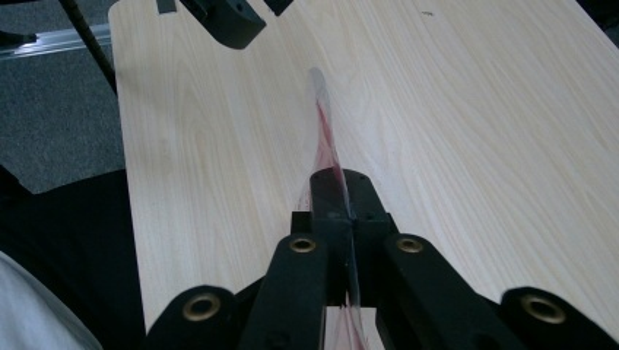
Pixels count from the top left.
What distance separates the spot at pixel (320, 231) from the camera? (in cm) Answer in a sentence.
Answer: It's about 8.1 cm away.
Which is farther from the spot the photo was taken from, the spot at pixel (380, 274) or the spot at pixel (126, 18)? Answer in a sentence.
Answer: It's the spot at pixel (126, 18).
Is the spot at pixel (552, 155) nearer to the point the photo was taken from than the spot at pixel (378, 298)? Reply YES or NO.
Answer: NO.
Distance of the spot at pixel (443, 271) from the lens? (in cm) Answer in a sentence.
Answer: I'd say 6.3 cm.
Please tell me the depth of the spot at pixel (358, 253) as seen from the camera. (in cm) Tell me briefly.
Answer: 8.0 cm or so.
